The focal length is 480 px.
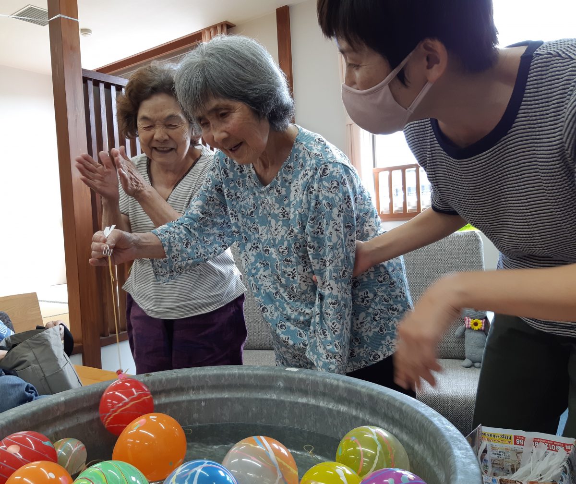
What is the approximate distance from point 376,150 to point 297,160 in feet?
15.0

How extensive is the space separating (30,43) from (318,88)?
4.32m

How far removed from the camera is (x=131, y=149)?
10.4 ft

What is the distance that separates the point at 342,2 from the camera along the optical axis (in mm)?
767

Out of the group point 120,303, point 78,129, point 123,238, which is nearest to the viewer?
point 123,238

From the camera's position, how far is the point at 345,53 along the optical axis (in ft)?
2.70

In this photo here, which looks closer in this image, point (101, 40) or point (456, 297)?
point (456, 297)

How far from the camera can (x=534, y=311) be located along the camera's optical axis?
56 centimetres

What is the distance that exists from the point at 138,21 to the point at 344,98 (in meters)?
5.98

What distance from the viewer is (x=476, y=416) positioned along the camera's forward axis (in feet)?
3.67

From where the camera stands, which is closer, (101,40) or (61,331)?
(61,331)

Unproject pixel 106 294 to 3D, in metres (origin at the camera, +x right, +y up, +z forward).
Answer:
(-1.06, -0.31, 2.78)

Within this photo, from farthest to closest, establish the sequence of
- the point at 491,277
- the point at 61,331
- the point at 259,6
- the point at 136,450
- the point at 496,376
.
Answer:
the point at 259,6 > the point at 61,331 > the point at 496,376 > the point at 136,450 > the point at 491,277

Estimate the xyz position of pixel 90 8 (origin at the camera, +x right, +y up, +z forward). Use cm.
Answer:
(-232, 273, 560)

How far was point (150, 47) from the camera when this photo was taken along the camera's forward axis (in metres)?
6.93

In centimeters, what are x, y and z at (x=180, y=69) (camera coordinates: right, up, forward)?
(-26, 42, 116)

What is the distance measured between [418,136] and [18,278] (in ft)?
26.9

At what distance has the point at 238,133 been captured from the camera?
1109 mm

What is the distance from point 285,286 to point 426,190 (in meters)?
4.28

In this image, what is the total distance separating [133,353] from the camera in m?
1.67

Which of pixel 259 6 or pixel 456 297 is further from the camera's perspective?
pixel 259 6

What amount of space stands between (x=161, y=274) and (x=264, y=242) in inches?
15.7

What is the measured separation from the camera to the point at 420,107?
85 cm
